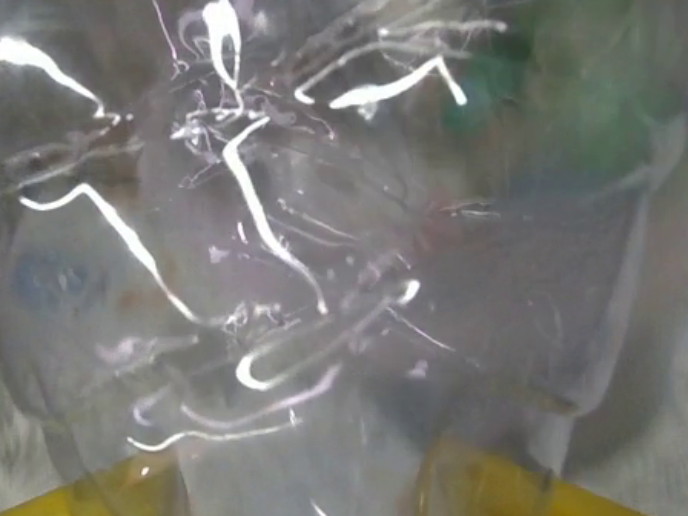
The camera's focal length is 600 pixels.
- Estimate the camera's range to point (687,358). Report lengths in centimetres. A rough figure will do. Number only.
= 42
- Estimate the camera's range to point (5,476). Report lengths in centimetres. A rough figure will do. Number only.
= 52
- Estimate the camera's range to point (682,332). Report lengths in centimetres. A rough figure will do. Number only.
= 43
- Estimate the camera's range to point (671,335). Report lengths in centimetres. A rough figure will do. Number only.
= 43
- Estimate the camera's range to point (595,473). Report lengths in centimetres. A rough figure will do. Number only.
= 39
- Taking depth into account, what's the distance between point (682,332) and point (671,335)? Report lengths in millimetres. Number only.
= 7
